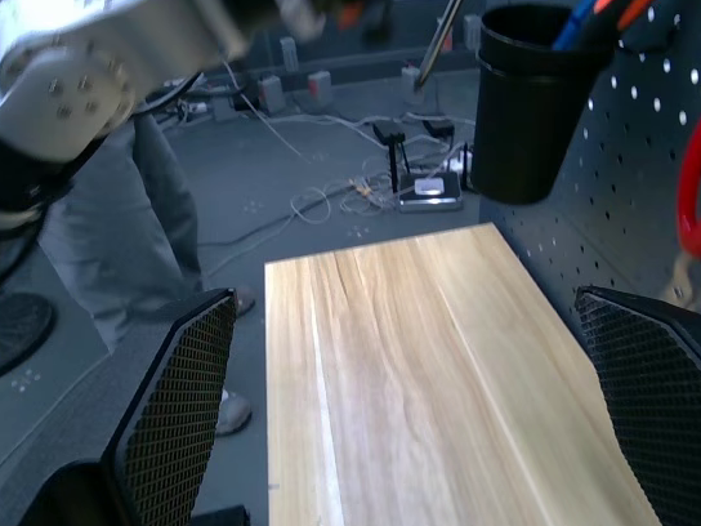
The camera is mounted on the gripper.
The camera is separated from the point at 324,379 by 18 inches.
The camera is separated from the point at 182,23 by 8 inches.
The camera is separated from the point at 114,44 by 8 inches.
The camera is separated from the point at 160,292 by 42 inches.
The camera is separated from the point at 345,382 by 18 inches.
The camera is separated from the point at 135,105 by 9 inches.
